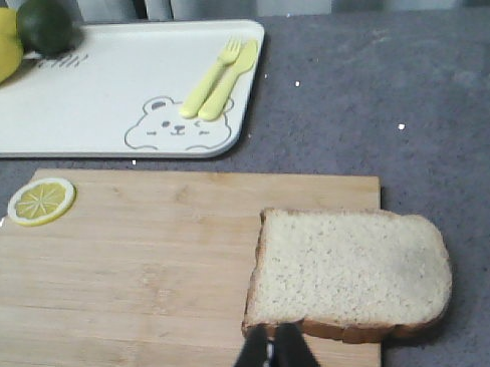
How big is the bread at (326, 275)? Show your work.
Physical size ≈ 13.7 cm
Edges: (252, 274), (451, 278)
Apparent size = √((451 − 252)² + (278 − 274)²) = 199 px
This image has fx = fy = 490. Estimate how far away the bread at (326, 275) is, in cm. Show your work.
Depth = focal length × physical size / apparent size = 490 × 13.7 / 199 = 33.7 cm
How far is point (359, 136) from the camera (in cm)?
49.3
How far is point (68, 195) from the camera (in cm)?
45.0
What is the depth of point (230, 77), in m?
0.574
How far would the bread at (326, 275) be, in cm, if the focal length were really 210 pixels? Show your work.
Depth = focal length × physical size / apparent size = 210 × 13.7 / 199 = 14.5 cm
